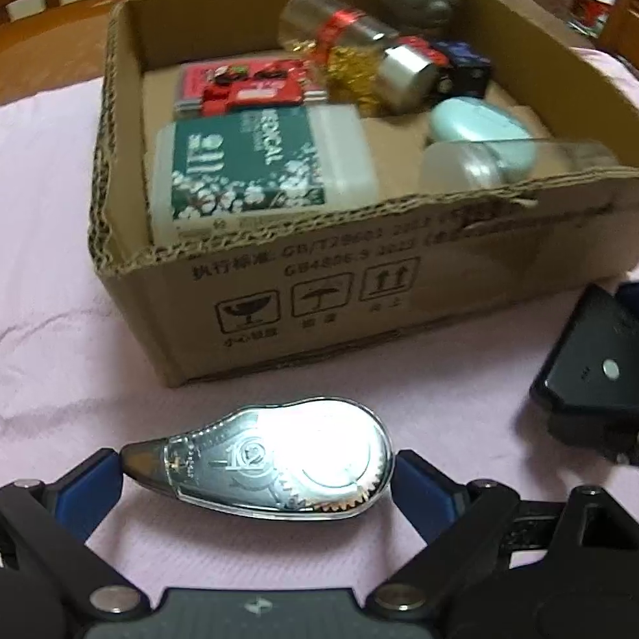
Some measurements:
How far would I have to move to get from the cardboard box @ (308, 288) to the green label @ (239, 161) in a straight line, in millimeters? 58mm
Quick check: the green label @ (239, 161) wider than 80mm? No
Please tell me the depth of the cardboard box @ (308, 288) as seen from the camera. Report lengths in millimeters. 149mm
